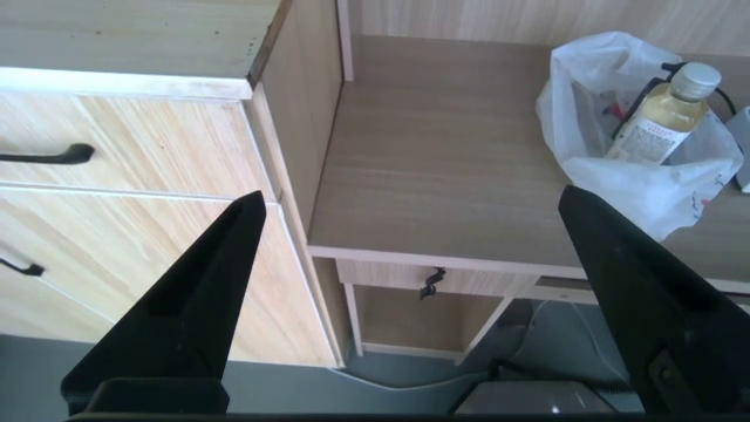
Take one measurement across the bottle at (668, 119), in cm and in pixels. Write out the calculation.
True size ≈ 6.2 cm
Edge pixels: (643, 100), (688, 134)
Size in pixels = sqrt((688 - 643)^2 + (134 - 100)^2) = 56 px
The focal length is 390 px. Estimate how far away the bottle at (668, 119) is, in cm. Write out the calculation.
Depth = focal length * true size / size in pixels = 390 * 6.2 / 56 = 43.2 cm
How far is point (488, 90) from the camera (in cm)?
67.3
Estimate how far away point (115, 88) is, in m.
0.292
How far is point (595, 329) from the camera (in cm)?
115.9
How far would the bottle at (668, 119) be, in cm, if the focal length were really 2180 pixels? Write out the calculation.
Depth = focal length * true size / size in pixels = 2180 * 6.2 / 56 = 241.4 cm
